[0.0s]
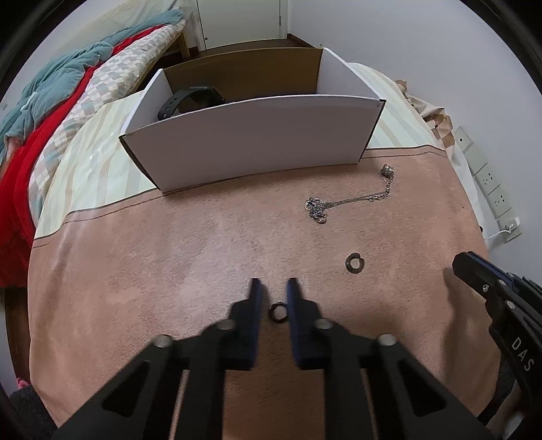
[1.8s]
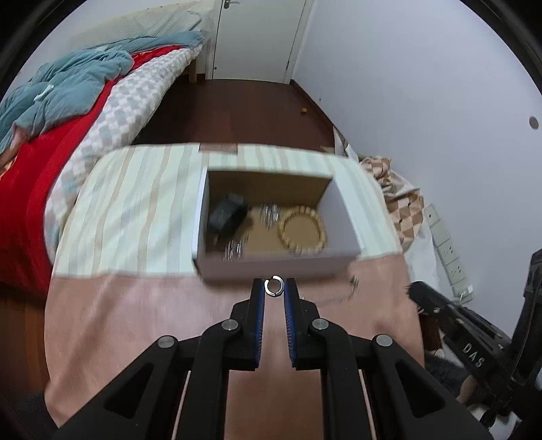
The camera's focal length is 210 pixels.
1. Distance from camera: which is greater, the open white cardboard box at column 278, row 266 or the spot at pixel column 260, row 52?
The spot at pixel column 260, row 52.
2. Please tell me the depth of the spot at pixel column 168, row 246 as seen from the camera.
24.9 cm.
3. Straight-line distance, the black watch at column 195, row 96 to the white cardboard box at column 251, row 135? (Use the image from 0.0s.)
8.8 cm.
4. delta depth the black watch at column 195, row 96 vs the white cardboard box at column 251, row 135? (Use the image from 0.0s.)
2.7 cm.
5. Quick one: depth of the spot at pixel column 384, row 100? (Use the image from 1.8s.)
85.3 cm.
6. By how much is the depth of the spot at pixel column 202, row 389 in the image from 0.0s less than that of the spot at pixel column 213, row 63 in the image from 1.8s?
155.0 cm.
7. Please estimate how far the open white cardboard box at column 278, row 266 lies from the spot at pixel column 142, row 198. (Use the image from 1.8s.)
23.4 cm.
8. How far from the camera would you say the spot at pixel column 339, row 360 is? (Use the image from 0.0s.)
6.0 cm.
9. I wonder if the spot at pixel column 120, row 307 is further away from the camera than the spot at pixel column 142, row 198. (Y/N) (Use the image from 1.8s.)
N.
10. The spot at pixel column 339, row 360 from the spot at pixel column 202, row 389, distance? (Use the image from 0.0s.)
4.6 cm.
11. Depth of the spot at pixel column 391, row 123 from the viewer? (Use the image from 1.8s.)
85.4 cm.
